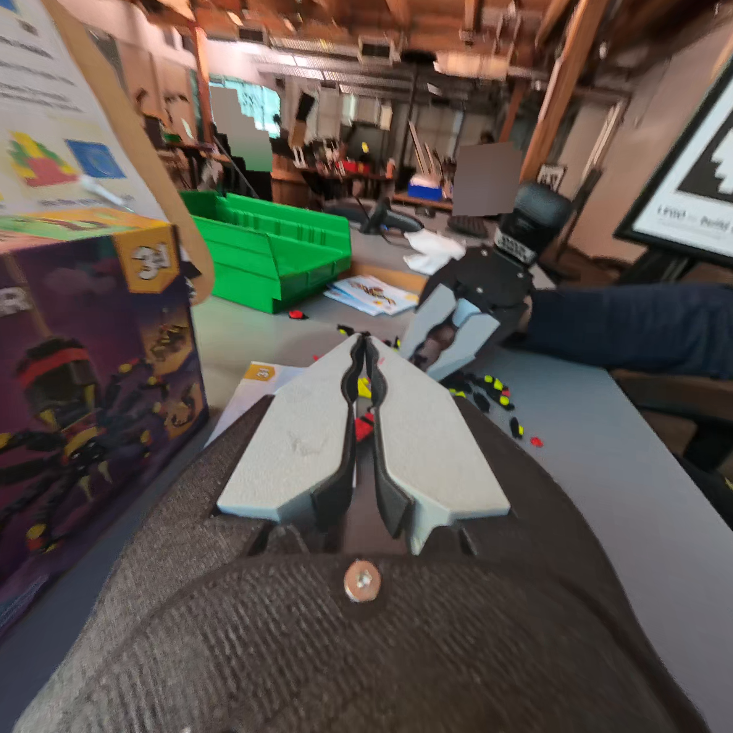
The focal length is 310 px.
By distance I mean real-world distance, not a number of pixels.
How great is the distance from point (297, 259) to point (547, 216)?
438 millimetres

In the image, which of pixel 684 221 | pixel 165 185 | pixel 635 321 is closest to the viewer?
pixel 165 185

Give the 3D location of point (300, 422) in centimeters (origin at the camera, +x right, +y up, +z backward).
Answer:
(-1.8, -1.5, -8.6)

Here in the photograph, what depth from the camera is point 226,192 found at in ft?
9.996

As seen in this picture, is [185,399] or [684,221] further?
[684,221]

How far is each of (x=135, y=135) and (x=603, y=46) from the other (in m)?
6.875

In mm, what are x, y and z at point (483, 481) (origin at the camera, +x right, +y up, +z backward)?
(27, -26, -70)

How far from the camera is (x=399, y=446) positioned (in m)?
0.079

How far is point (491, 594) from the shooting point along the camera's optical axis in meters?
0.048

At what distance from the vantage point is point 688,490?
0.242m

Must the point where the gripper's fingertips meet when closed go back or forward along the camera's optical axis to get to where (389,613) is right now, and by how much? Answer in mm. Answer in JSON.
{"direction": "back", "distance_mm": 106}

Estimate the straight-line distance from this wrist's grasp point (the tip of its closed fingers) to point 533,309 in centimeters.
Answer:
30.9

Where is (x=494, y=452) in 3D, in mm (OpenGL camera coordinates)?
(32, -22, -77)

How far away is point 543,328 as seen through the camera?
0.382 m

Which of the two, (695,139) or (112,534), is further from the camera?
(695,139)

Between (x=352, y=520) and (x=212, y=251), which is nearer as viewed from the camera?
(x=352, y=520)

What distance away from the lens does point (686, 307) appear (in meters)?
0.346

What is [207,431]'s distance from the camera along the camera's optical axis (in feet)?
0.739

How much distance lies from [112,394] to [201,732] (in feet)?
0.496

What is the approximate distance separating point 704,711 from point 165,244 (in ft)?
1.076

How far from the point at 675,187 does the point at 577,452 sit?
62.4cm

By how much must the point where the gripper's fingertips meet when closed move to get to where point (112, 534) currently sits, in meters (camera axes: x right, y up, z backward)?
(-0.132, -0.102, -0.008)

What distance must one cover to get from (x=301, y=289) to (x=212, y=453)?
1.179ft

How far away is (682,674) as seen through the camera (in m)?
0.144

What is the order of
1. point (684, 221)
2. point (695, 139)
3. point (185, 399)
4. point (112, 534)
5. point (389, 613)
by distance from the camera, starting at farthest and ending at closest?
point (684, 221) > point (695, 139) > point (185, 399) > point (112, 534) > point (389, 613)

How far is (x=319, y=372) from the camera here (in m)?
0.105

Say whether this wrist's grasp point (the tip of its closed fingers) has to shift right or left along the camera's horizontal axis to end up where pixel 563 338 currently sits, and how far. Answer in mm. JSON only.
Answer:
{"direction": "right", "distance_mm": 244}
